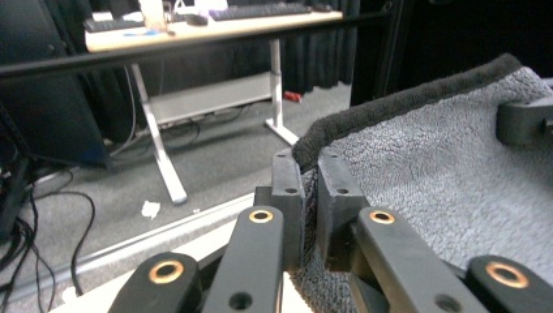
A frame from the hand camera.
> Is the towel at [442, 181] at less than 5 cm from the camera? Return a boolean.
false
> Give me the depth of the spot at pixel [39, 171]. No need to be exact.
156 cm
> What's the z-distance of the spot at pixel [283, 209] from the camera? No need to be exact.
8 cm
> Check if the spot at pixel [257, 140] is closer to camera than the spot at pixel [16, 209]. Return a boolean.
false
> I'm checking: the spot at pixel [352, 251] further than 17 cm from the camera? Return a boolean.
false
